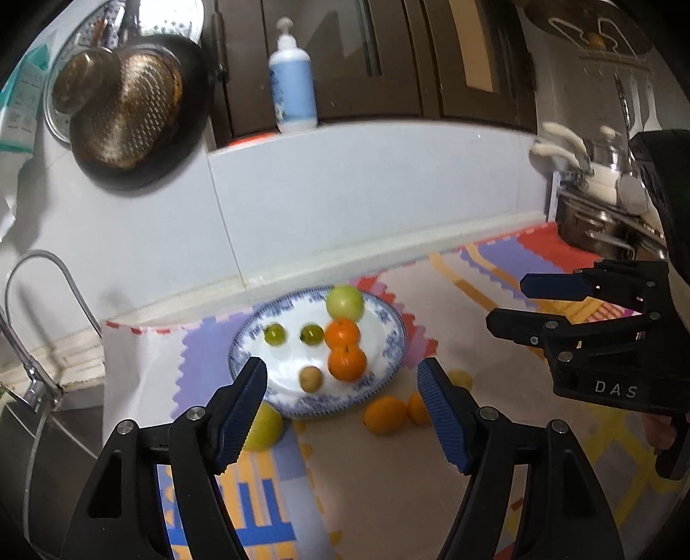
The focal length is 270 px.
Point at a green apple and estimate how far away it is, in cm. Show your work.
Location: (345, 303)
Edges: (326, 300), (363, 305)
Size in the image = √((363 − 326)² + (305 − 300)²) = 37 px
Physical size ≈ 4.7 cm
Depth = focal length × physical size ÷ size in the image = 270 × 4.7 ÷ 37 = 34.3 cm
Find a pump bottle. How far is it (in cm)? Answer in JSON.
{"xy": [293, 82], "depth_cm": 26.7}
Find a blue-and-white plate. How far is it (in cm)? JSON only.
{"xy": [388, 340], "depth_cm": 30.0}
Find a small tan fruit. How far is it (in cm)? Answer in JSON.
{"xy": [311, 379], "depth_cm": 25.0}
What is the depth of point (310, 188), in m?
0.349
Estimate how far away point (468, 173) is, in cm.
40.9
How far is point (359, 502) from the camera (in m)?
0.161
